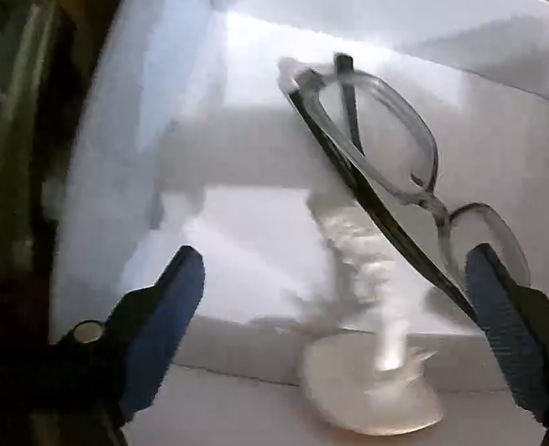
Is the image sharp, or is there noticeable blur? It's fairly soft and blurry overall, with smeared detail in places.
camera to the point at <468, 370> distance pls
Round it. Somewhere near 17 centimeters.
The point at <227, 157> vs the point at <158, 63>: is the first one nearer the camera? No.
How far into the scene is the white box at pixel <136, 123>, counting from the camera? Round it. It's about 13 centimeters away.
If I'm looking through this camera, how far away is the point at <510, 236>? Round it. The camera is 17 centimeters from the point at <510, 236>.
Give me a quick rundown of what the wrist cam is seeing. The camera is looking down into a white box or bin with a pair of glasses that have grey frames and dark temples. Below them is a pale object with a round base and an uneven stem. Dark gripper fingers show at the left and right, and the area outside the box on the left is dark.
